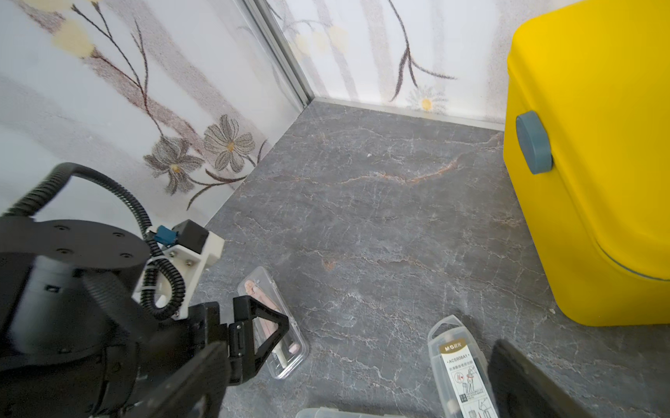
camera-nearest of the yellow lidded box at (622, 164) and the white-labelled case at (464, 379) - the yellow lidded box
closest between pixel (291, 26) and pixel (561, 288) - pixel (561, 288)
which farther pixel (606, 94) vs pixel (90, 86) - pixel (90, 86)
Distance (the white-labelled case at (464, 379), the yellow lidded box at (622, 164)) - 18.5 centimetres
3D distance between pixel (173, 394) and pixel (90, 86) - 50.6 centimetres
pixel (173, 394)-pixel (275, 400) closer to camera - pixel (173, 394)
